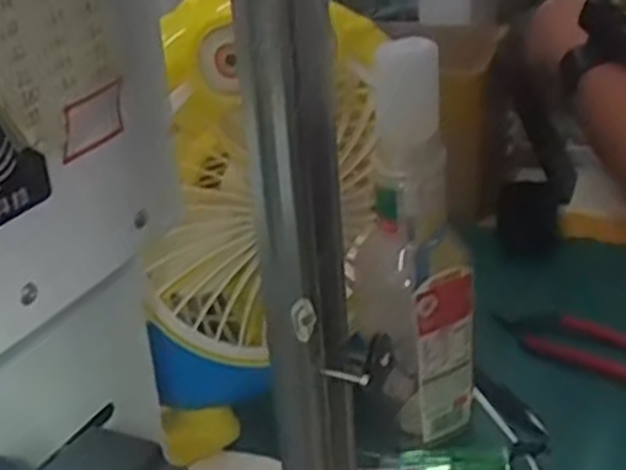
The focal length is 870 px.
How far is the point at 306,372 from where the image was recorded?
0.37 m

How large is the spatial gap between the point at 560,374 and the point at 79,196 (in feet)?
1.28

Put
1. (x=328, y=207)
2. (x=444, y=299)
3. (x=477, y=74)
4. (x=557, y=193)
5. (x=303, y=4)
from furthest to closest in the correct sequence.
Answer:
(x=557, y=193)
(x=477, y=74)
(x=444, y=299)
(x=328, y=207)
(x=303, y=4)

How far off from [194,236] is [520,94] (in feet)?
1.58

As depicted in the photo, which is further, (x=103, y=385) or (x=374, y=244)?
(x=374, y=244)

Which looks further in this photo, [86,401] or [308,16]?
[86,401]

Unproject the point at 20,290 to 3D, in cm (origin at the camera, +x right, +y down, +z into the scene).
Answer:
(-10.8, 2.1, 32.5)

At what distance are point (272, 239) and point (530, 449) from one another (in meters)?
0.24

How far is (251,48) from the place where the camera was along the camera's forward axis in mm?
312

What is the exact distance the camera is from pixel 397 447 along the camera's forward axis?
1.765ft

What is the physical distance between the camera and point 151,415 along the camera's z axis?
48.1 centimetres

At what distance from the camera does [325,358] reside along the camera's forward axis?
377 millimetres

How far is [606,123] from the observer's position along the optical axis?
31.72 inches

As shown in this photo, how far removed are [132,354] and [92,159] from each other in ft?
0.46

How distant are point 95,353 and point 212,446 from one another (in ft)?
0.50

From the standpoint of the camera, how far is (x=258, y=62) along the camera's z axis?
0.31 metres

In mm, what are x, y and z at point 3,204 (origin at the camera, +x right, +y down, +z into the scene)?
(-109, -11, 308)

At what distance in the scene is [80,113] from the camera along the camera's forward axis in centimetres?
33.3

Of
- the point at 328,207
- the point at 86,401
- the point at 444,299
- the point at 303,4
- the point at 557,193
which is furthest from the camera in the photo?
the point at 557,193

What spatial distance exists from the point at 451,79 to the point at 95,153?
0.47 meters

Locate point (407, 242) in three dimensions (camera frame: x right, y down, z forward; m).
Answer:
(0.056, 0.005, 0.508)

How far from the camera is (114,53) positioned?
342mm

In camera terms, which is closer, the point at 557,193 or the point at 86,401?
the point at 86,401
